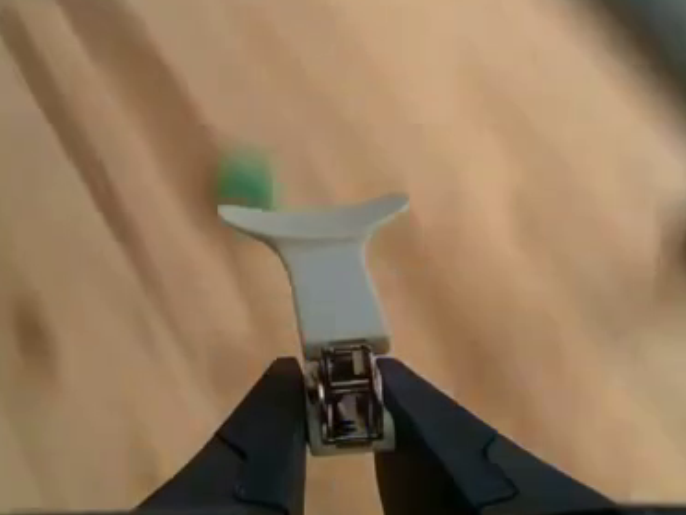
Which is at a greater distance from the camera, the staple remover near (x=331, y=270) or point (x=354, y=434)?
The staple remover near (x=331, y=270).
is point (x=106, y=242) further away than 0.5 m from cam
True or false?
False.
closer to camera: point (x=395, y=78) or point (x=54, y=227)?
Point (x=54, y=227).
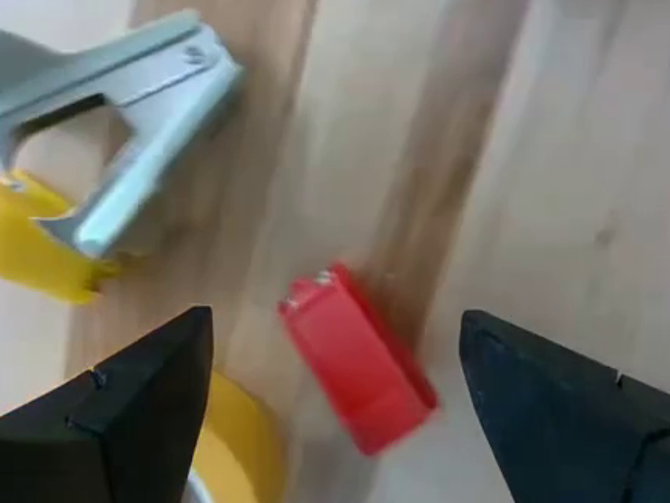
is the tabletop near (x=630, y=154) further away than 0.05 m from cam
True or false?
True.
